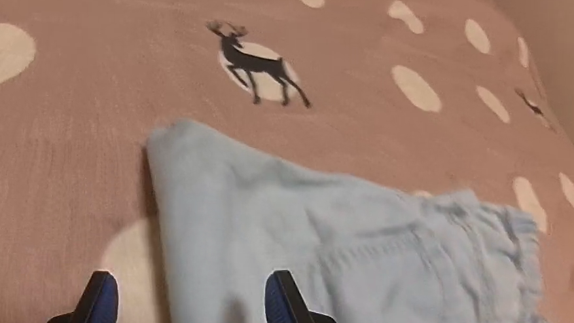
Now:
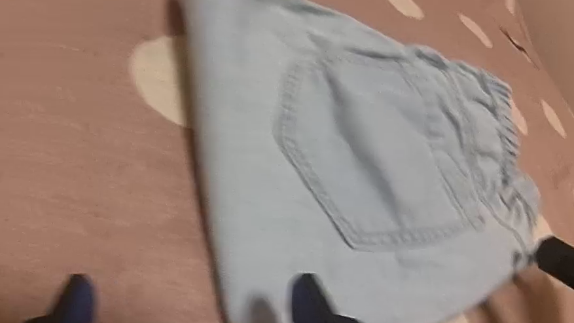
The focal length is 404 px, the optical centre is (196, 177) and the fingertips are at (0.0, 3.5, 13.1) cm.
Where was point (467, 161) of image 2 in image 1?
out of view
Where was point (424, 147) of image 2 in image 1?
out of view
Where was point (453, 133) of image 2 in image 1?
[469, 308]
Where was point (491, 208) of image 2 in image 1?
out of view
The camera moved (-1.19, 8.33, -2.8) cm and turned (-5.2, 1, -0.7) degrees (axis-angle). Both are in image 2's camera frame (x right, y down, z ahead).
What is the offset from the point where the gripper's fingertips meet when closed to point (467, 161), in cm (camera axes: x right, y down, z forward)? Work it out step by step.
Same point in image 1: out of view, so can't triangulate
Depth ≈ 20.3 cm
Right of the camera ≈ 16.3 cm
Down from the camera ≈ -1.0 cm
From the fingertips = (right, down, depth) − fingertips = (16.3, -1.0, 20.3) − (0.0, 3.5, 13.1) = (16.3, -4.5, 7.2) cm
Between the fingers? no
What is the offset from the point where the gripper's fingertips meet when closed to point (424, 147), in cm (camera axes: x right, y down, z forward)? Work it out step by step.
Same point in image 1: out of view, so can't triangulate
Depth ≈ 19.3 cm
Right of the camera ≈ 12.3 cm
Down from the camera ≈ -1.6 cm
From the fingertips = (right, down, depth) − fingertips = (12.3, -1.6, 19.3) − (0.0, 3.5, 13.1) = (12.3, -5.1, 6.2) cm
Between the fingers? no
